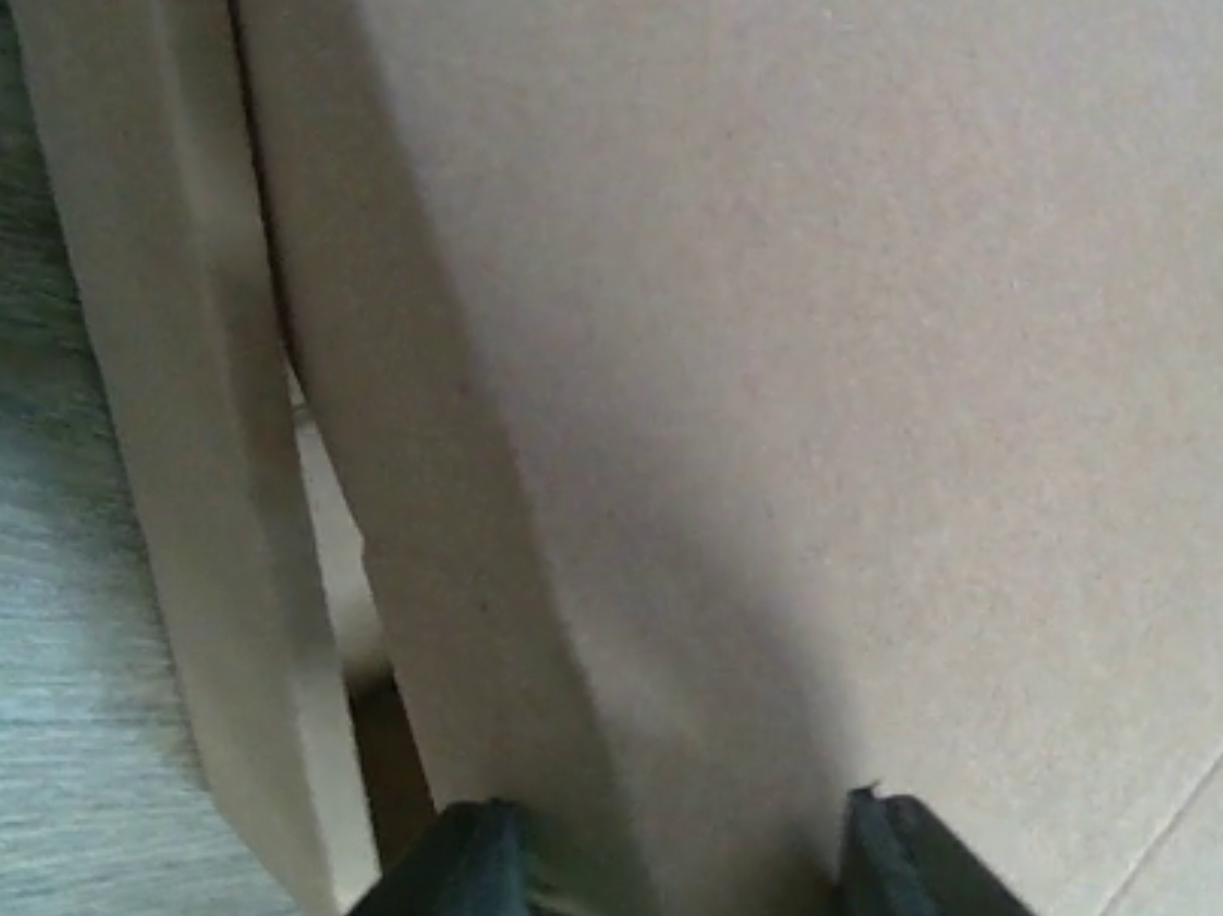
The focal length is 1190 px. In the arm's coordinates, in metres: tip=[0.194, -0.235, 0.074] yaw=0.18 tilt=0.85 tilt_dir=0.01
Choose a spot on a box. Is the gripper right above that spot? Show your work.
Box: pixel (848, 241)
Spot straight below the gripper: (684, 865)
Gap right in the image ≈ 0.031 m
Gap up in the image ≈ 0.041 m
Image right, in the arm's axes = (cos(yaw), sin(yaw)) = (cos(0.18), sin(0.18)) = (0.984, 0.179)
Image up, in the arm's axes = (-sin(yaw), cos(yaw)) = (-0.179, 0.984)
Move = gap right × image right + gap up × image up = 0.031 × (0.984, 0.179) + 0.041 × (-0.179, 0.984) = (0.023, 0.046) m
Target = tip + move = (0.194, -0.235) + (0.023, 0.046) = (0.217, -0.189) m
Distance to move = √(0.023² + 0.046²) = 0.051 m
Lined up (within 0.02 m)? 0.051 ≥ 0.02, so no
